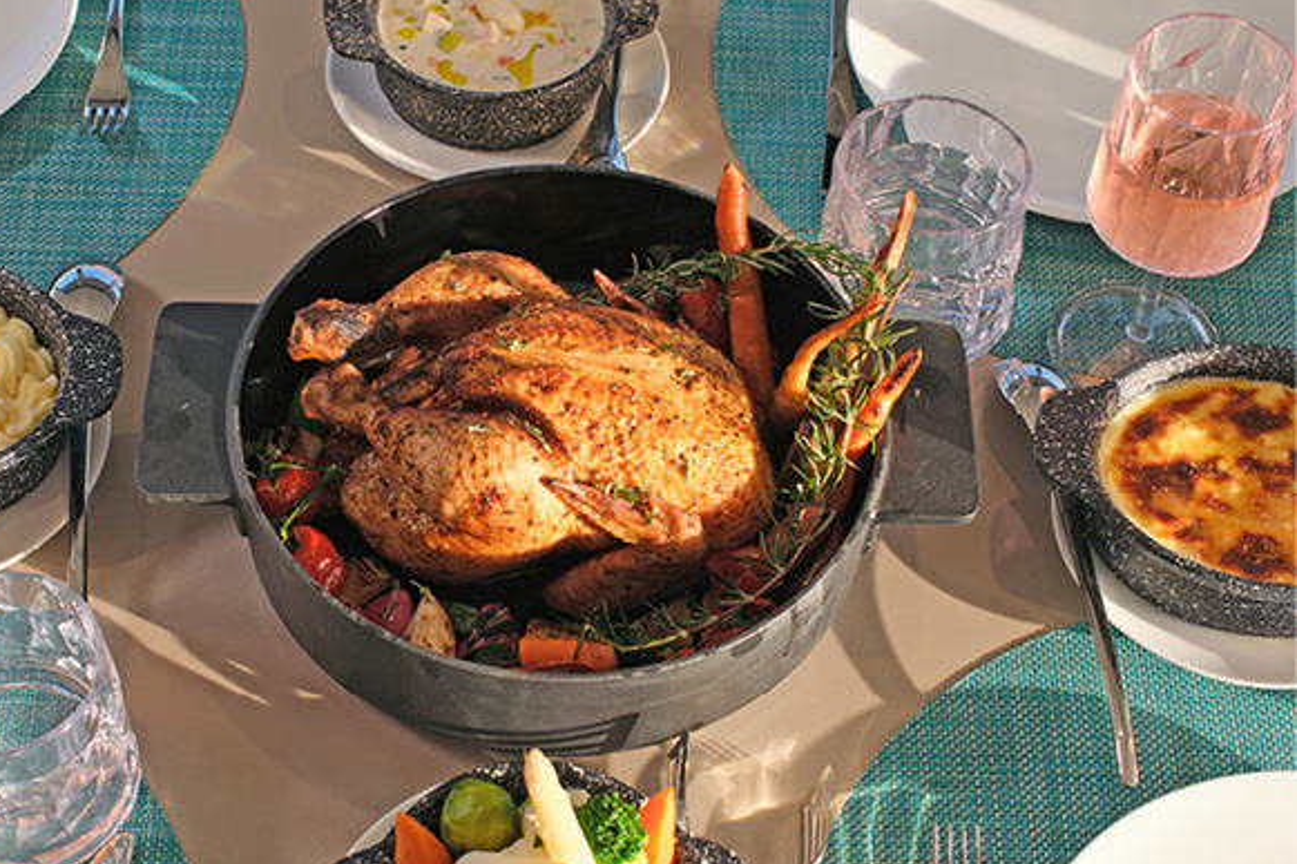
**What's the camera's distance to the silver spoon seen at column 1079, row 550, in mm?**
It's 1172 millimeters away.

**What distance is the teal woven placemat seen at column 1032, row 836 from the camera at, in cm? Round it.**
It's about 109 centimeters away.

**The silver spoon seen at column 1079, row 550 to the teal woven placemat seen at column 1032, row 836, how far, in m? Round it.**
Roughly 0.15 meters.

